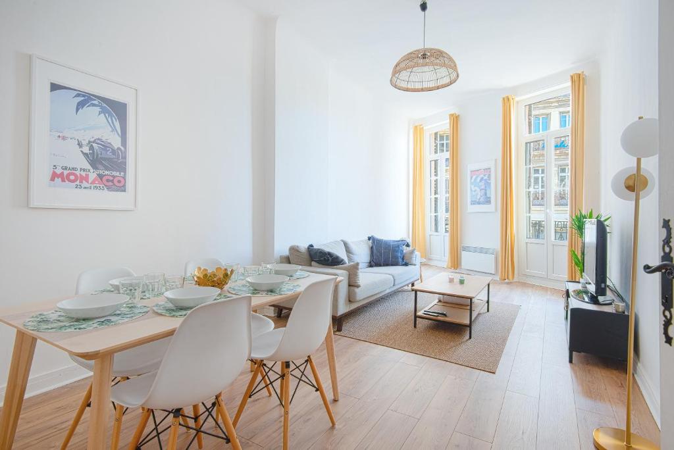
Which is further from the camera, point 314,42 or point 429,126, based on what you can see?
point 429,126

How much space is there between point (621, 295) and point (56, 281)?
14.5ft

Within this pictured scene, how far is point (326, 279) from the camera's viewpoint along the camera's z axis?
161 cm

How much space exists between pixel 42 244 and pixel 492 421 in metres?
2.94

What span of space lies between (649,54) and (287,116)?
3.11 metres

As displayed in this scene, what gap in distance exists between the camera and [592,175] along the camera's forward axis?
4641 mm

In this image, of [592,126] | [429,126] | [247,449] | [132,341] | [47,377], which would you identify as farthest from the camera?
[429,126]

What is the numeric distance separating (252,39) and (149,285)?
10.0ft

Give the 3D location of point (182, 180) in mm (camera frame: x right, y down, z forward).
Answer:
(-1370, -394, 2906)

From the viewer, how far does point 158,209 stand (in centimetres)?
271

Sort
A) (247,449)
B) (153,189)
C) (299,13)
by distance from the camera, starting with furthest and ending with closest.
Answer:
(299,13)
(153,189)
(247,449)

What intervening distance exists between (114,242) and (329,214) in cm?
282

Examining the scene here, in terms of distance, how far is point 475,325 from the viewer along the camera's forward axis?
3.36 meters

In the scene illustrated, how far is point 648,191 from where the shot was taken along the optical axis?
6.50ft

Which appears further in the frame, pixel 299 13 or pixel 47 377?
pixel 299 13

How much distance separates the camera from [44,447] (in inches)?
62.9

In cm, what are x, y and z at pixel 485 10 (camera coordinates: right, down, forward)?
(157, -227, 345)

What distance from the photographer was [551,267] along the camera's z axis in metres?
5.20

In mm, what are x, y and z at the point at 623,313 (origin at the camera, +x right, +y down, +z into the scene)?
(2120, 655, 2422)

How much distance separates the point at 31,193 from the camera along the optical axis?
203 cm

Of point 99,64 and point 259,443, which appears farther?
point 99,64

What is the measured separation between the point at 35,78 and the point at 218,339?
2131 millimetres

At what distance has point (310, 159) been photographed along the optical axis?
164 inches
